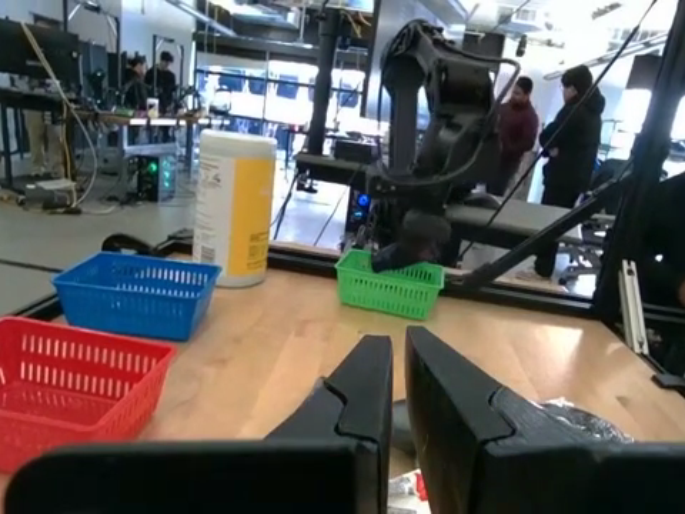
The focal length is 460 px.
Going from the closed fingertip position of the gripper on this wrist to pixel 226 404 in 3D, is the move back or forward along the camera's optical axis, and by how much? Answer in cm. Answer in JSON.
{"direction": "forward", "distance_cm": 29.7}

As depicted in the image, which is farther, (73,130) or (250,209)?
(73,130)

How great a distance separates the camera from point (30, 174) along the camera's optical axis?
13.072 feet

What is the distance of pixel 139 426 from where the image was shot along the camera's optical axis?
1.139 feet

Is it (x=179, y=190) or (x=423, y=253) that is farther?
(x=179, y=190)

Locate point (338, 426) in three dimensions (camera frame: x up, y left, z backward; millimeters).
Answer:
(-23, 0, -62)

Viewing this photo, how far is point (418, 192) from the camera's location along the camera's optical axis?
1.906 feet

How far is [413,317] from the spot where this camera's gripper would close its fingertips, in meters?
0.544

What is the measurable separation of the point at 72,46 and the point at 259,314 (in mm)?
4102

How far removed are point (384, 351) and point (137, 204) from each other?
179.03 inches

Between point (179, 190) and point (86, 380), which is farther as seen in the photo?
point (179, 190)

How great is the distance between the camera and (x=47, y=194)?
3800 millimetres

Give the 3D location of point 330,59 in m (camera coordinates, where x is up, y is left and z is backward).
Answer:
(0.563, 0.034, -1.321)

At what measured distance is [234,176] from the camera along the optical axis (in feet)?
2.074

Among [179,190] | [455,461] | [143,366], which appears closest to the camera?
[455,461]

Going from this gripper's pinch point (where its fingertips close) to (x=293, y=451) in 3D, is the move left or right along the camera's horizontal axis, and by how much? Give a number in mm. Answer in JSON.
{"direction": "left", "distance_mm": 16}

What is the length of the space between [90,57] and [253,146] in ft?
13.511

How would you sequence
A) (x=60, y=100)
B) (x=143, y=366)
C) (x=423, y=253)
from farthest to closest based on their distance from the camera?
(x=60, y=100) > (x=423, y=253) > (x=143, y=366)

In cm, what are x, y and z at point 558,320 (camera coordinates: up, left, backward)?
(-10.0, -34.0, -71.5)

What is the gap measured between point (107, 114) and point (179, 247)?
370.7 cm

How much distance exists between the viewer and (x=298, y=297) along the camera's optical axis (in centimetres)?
67.2

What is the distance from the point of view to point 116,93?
13.095ft

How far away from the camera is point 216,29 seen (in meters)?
4.182

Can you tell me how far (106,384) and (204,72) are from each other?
14.290ft

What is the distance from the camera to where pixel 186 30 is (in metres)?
4.355

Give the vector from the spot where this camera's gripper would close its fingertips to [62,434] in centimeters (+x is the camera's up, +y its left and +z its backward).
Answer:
(-8.8, 18.3, -17.3)

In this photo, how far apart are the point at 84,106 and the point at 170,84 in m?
0.755
